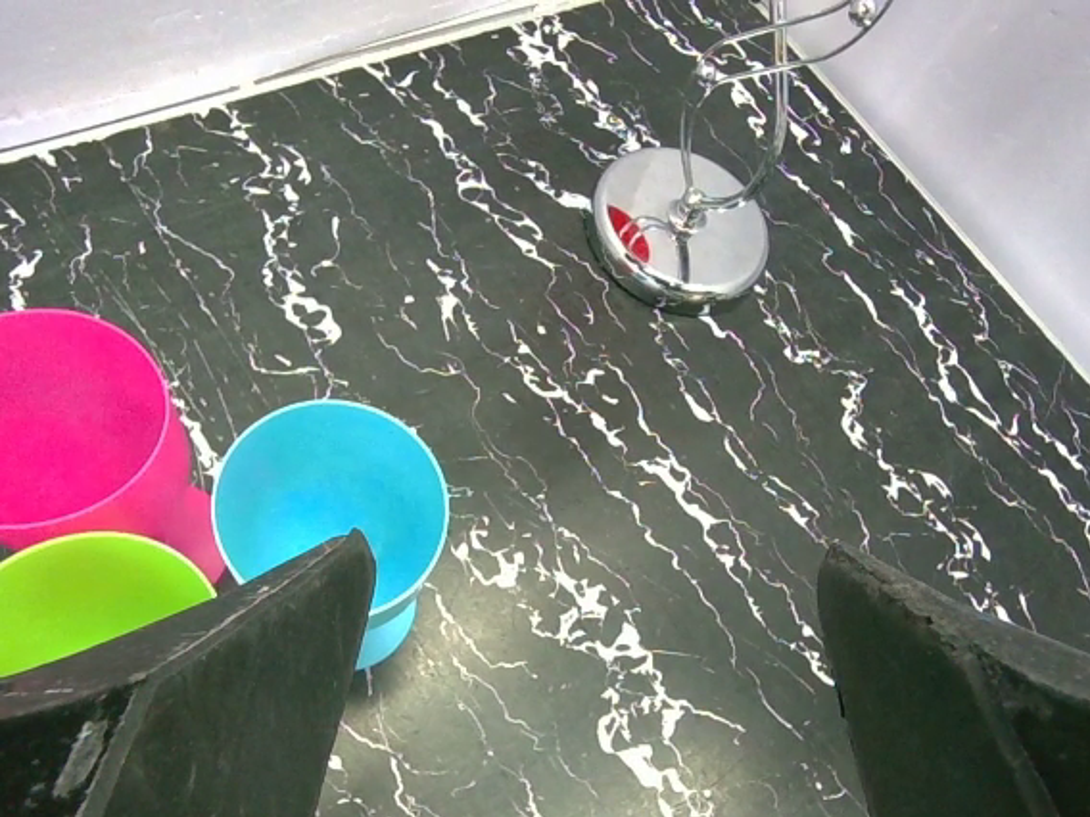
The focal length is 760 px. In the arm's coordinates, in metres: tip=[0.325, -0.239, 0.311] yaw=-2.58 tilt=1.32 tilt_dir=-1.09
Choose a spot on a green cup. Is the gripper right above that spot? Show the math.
Green cup: at (83, 589)
Spot straight below the gripper: (437, 720)
Gap right in the picture ≈ -0.137 m
Gap up in the picture ≈ 0.022 m
Picture right, in the arm's axes = (cos(yaw), sin(yaw)) = (cos(-2.58), sin(-2.58)) = (-0.846, -0.533)
Picture up, in the arm's axes = (-sin(yaw), cos(yaw)) = (0.533, -0.846)
Move = gap right * picture right + gap up * picture up = -0.137 * (-0.846, -0.533) + 0.022 * (0.533, -0.846) = (0.128, 0.054) m
New position = tip + move = (0.325, -0.239) + (0.128, 0.054) = (0.453, -0.185) m
Distance to move = sqrt(0.128^2 + 0.054^2) = 0.139 m
Lined up (within 0.02 m)? 0.139 >= 0.02, so no
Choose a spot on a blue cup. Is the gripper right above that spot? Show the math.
Blue cup: at (327, 468)
Spot straight below the gripper: (437, 720)
Gap right in the picture ≈ -0.067 m
Gap up in the picture ≈ 0.088 m
Picture right, in the arm's axes = (cos(yaw), sin(yaw)) = (cos(-2.58), sin(-2.58)) = (-0.846, -0.533)
Picture up, in the arm's axes = (-sin(yaw), cos(yaw)) = (0.533, -0.846)
Move = gap right * picture right + gap up * picture up = -0.067 * (-0.846, -0.533) + 0.088 * (0.533, -0.846) = (0.104, -0.039) m
New position = tip + move = (0.325, -0.239) + (0.104, -0.039) = (0.429, -0.278) m
Distance to move = sqrt(0.104^2 + (-0.039)^2) = 0.111 m
Lined up (within 0.02 m)? 0.111 >= 0.02, so no
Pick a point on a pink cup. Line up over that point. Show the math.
Pink cup: at (96, 451)
Spot straight below the gripper: (437, 720)
Gap right in the picture ≈ -0.171 m
Gap up in the picture ≈ 0.103 m
Picture right, in the arm's axes = (cos(yaw), sin(yaw)) = (cos(-2.58), sin(-2.58)) = (-0.846, -0.533)
Picture up, in the arm's axes = (-sin(yaw), cos(yaw)) = (0.533, -0.846)
Move = gap right * picture right + gap up * picture up = -0.171 * (-0.846, -0.533) + 0.103 * (0.533, -0.846) = (0.200, 0.004) m
New position = tip + move = (0.325, -0.239) + (0.200, 0.004) = (0.525, -0.235) m
Distance to move = sqrt(0.200^2 + 0.004^2) = 0.200 m
Lined up already (within 0.02 m)? 0.200 >= 0.02, so no
